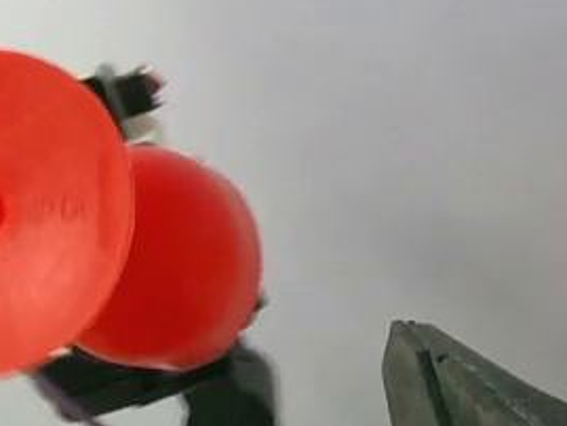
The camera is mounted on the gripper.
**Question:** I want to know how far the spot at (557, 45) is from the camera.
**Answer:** Somewhere near 75.4 cm.

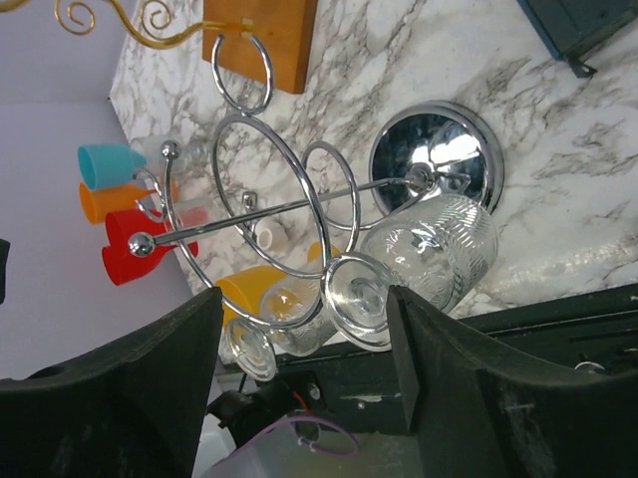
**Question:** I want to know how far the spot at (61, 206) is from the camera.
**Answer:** Somewhere near 85.6 cm.

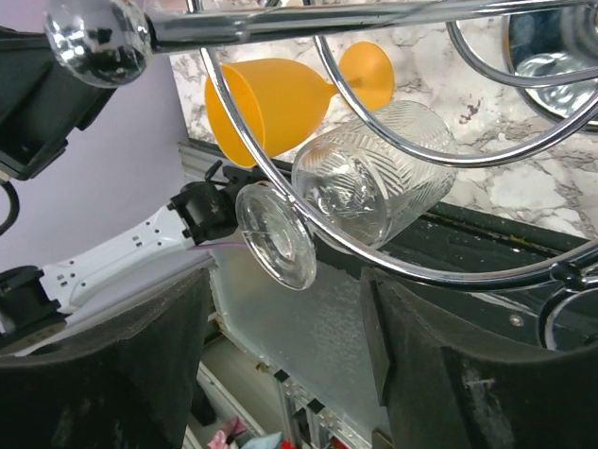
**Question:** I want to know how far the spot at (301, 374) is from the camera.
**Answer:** Somewhere near 80.8 cm.

